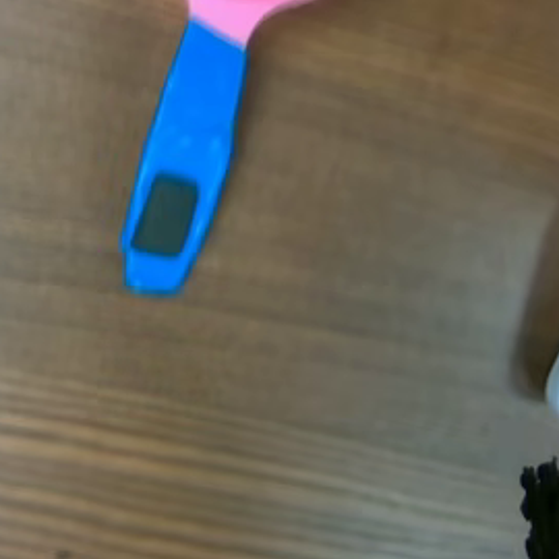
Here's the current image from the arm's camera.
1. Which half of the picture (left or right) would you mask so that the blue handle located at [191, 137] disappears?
left
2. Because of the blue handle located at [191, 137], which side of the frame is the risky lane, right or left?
left
